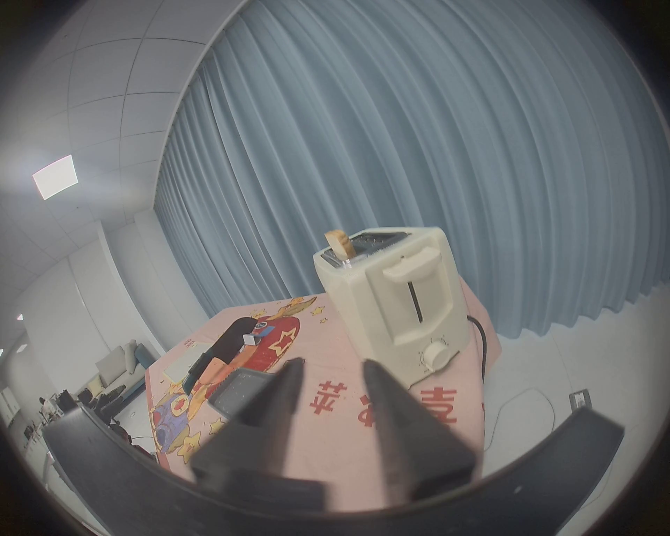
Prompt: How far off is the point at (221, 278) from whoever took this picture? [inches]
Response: 76.6in

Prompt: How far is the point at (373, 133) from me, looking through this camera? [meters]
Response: 0.686m

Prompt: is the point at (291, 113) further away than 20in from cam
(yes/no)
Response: yes

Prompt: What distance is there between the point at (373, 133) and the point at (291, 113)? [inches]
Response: 17.8in

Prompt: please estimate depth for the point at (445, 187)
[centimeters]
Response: 63.6cm

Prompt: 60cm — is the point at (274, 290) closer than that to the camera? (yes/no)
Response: no

